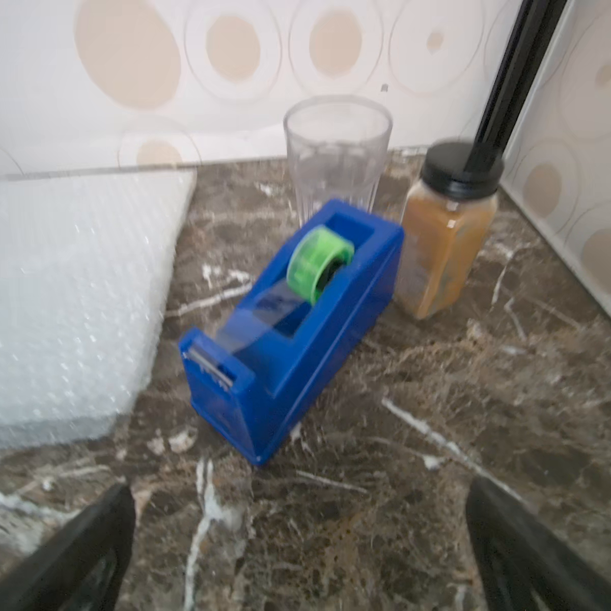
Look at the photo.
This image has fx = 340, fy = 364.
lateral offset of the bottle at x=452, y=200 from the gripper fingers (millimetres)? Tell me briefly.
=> Estimate: 85 mm to the right.
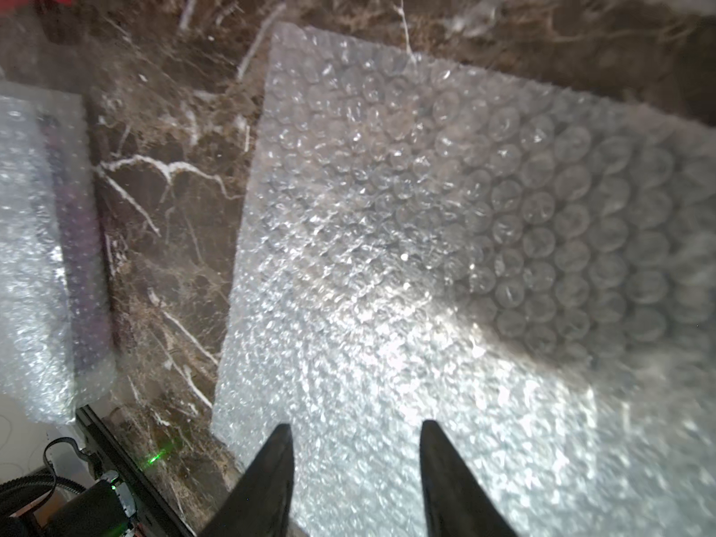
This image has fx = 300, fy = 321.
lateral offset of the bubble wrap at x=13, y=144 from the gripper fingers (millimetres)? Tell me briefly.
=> Estimate: 225 mm to the left.
